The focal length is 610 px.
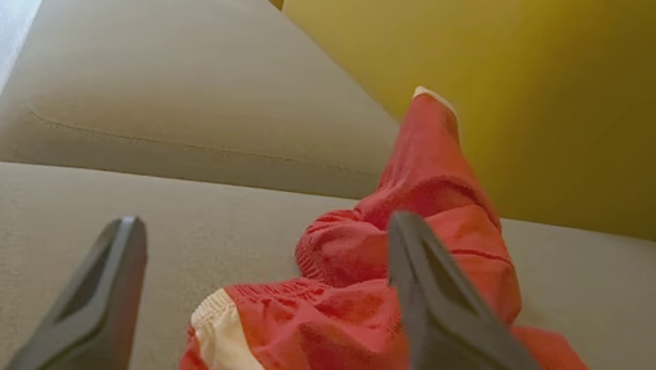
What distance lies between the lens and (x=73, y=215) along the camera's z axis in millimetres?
400

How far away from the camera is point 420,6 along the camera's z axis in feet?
3.435

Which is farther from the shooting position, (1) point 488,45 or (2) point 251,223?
(1) point 488,45

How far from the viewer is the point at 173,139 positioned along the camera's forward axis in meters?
0.683

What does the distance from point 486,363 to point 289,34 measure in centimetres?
123.5

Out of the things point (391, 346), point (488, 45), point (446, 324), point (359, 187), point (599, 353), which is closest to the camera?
point (446, 324)

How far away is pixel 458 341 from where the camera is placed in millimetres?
78

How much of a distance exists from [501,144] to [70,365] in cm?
80.3

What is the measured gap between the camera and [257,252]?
42.1cm

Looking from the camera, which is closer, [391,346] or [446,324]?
[446,324]

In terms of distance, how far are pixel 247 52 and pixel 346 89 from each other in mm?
178

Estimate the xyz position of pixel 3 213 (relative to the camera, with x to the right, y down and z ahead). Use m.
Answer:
(-0.211, 0.019, 0.379)

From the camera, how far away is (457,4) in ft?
3.133

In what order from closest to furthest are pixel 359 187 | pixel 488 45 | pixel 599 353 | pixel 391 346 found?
1. pixel 391 346
2. pixel 599 353
3. pixel 359 187
4. pixel 488 45

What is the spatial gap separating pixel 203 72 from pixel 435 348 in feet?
2.621

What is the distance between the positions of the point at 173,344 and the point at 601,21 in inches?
25.85

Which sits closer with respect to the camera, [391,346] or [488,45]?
[391,346]

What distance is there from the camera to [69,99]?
665 millimetres

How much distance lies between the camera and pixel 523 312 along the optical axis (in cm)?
45.4

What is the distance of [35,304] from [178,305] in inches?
3.04

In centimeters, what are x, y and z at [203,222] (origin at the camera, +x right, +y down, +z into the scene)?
(-9.1, 2.7, 44.0)

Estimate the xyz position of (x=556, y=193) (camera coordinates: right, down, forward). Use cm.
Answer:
(29.8, 1.1, 83.8)

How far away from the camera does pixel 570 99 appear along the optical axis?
0.787 meters
